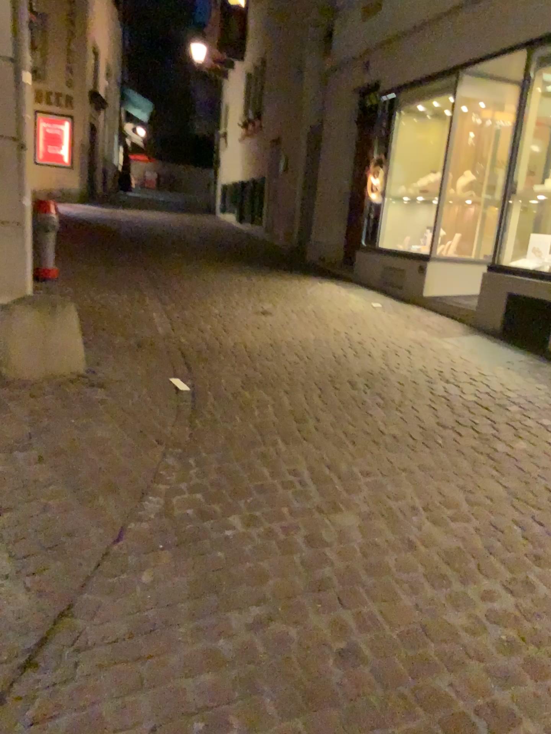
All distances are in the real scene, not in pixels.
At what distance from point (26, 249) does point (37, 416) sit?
1124 mm

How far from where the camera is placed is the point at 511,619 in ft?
6.08

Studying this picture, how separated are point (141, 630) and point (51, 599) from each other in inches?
13.6

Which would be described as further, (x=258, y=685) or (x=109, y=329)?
(x=109, y=329)

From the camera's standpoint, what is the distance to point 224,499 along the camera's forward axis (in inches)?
100

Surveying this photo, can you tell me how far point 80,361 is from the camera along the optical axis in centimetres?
367

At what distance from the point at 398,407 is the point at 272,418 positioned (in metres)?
0.76

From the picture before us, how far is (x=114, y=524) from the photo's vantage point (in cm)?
234

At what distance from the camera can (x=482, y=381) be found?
13.2ft

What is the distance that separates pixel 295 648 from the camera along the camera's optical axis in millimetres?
1739

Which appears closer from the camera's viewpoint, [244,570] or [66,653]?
[66,653]

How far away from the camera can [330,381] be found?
391 centimetres

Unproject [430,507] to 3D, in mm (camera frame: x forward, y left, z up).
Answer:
(2467, -631, -601)

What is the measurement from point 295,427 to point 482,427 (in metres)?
1.00

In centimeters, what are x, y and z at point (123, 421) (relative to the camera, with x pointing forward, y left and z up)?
(316, 78, -32)

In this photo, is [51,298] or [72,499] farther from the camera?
[51,298]

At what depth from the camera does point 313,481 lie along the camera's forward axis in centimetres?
268

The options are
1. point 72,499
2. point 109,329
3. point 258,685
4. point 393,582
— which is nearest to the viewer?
point 258,685

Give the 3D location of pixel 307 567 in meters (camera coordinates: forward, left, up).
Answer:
(2.09, -0.11, -0.72)

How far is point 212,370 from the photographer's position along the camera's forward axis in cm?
402

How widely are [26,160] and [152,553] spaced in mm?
2495

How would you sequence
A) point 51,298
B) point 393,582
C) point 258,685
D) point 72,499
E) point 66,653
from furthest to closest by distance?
point 51,298
point 72,499
point 393,582
point 66,653
point 258,685

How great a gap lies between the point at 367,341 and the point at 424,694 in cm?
348
